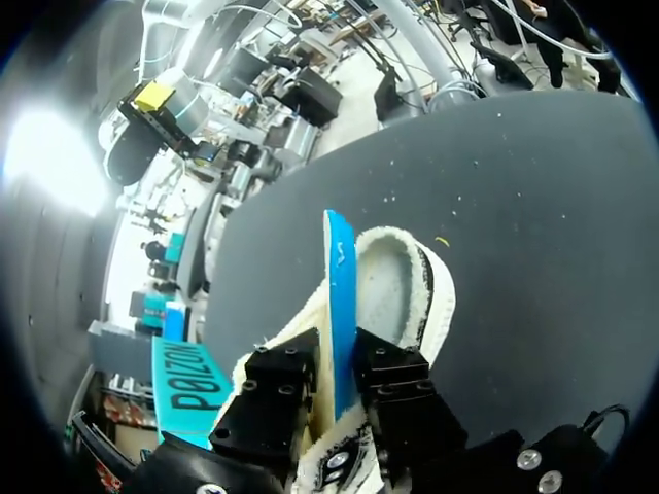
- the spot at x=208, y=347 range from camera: 45.6 cm
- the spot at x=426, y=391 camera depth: 6.5 cm
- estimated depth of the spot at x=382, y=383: 7.5 cm
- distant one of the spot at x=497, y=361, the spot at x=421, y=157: The spot at x=421, y=157
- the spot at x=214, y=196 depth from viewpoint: 109.1 cm
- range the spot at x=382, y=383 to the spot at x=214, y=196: 130.3 cm
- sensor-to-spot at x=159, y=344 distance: 36.2 cm
